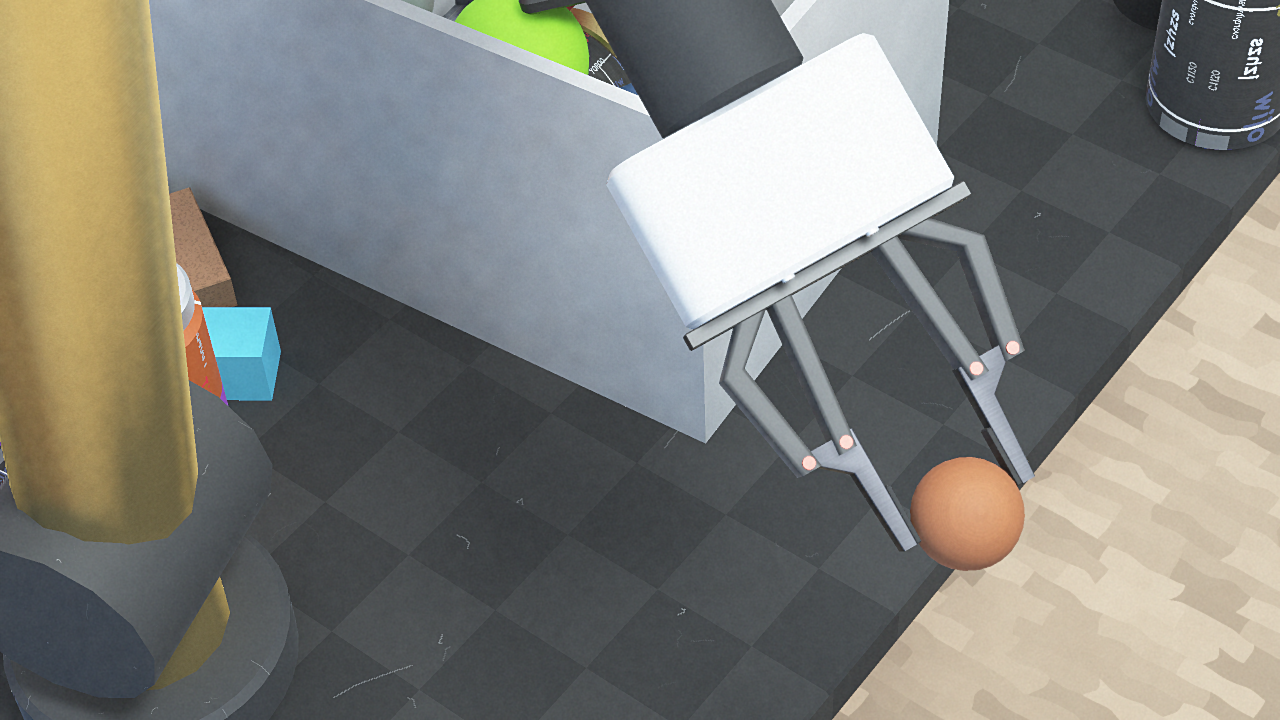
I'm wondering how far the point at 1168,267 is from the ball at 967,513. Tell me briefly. Around 52 cm, point to point.
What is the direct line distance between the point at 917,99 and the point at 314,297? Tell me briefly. Close to 35 cm.
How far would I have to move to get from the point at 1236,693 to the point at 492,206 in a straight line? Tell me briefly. About 117 cm.
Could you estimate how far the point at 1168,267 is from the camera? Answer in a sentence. That's 126 cm.
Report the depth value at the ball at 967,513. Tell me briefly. About 78 cm from the camera.
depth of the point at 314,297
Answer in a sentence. It's 127 cm away.
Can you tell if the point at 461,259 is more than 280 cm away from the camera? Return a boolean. False
